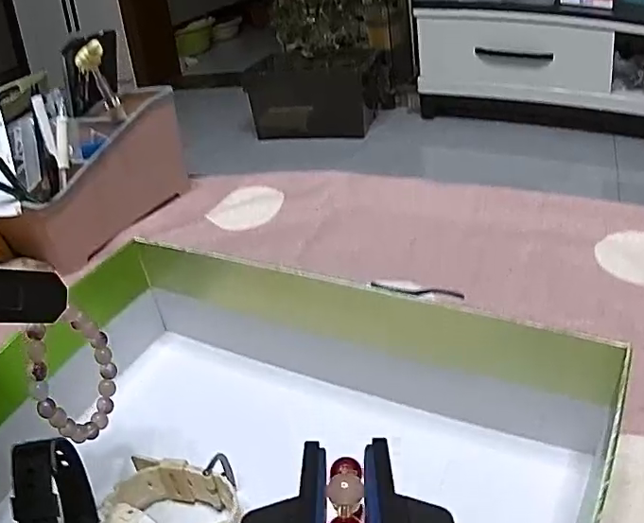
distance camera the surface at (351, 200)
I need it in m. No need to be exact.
0.49 m.
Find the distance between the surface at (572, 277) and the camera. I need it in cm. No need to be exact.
37 cm.
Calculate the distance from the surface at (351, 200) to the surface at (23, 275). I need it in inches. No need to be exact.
13 in.
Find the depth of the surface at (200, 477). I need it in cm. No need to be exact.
25 cm.
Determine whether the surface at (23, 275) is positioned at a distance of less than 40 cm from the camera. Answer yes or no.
Yes.
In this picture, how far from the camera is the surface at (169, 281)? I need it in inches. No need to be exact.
13 in.
